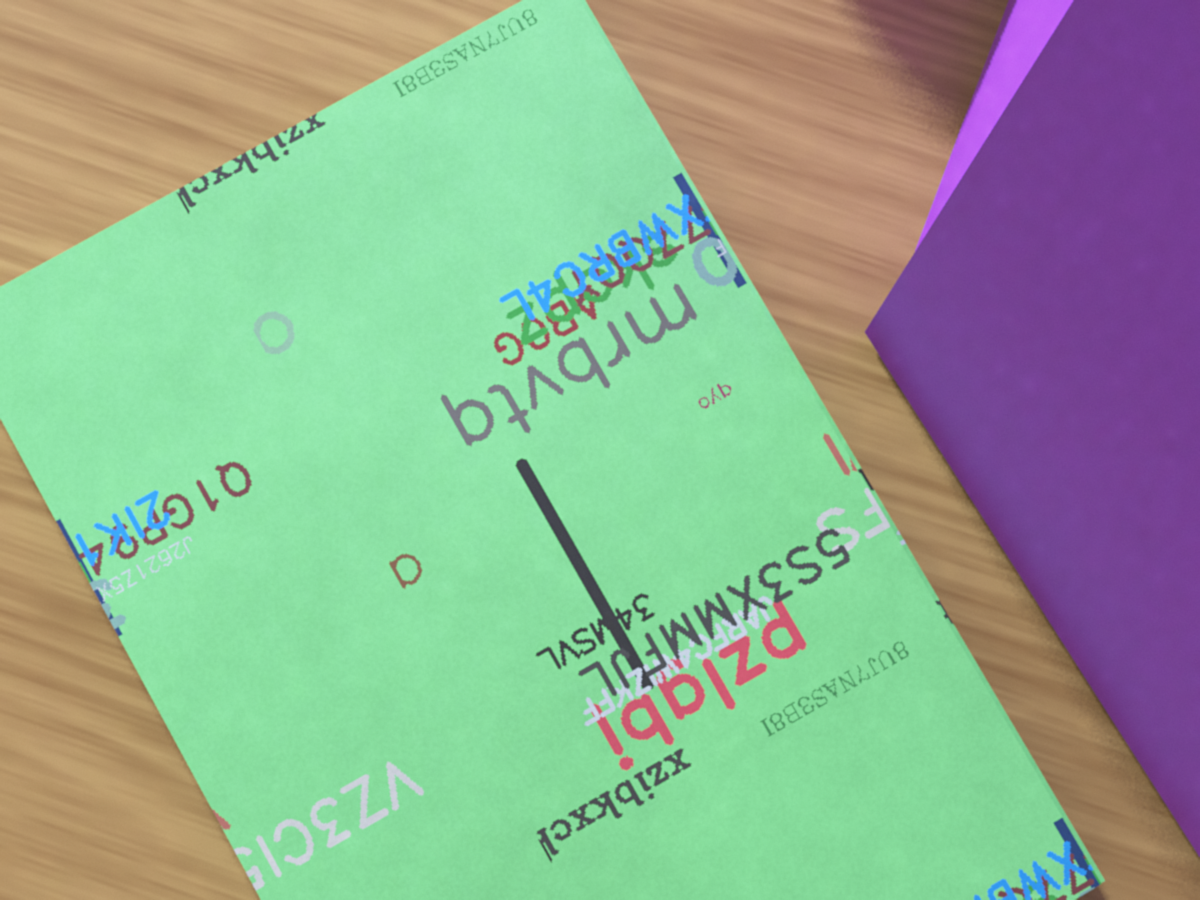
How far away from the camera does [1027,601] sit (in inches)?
16.98

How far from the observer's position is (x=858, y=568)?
421mm

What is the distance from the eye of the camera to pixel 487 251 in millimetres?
429

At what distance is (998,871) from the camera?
0.413m

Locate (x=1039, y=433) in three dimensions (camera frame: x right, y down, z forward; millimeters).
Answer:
(69, -3, 358)

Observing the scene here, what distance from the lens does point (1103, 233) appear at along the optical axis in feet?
0.911

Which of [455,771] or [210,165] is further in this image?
[210,165]

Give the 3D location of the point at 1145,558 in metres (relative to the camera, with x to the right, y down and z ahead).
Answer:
(0.082, 0.016, 0.342)

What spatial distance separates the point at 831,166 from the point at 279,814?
162 mm

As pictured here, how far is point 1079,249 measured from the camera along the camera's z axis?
0.950 feet

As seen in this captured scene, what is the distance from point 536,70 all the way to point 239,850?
0.513 feet

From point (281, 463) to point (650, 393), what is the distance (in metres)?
0.070

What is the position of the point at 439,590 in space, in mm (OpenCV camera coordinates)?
(-30, 26, 420)

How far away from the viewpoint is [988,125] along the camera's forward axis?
366mm

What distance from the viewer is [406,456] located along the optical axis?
42.3 cm

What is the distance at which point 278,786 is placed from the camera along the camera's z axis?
41.5 cm

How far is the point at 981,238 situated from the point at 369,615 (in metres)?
0.148

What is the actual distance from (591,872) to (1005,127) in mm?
179

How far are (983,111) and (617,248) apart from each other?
0.248 feet
